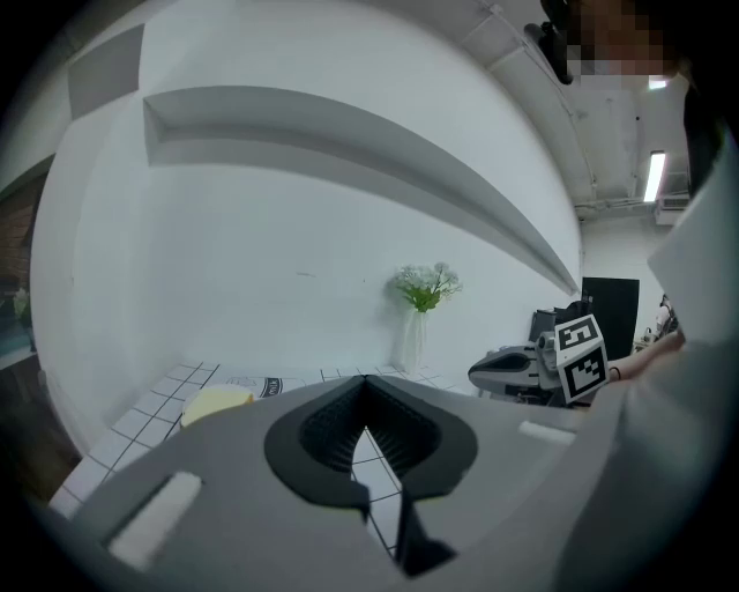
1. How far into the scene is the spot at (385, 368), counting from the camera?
56.3cm
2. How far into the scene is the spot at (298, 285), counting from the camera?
46.0cm
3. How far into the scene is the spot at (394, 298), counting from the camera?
57.8cm
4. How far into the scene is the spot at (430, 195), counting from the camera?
60.6cm
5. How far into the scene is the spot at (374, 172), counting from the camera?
51.3cm
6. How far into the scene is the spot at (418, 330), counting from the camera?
54.3cm
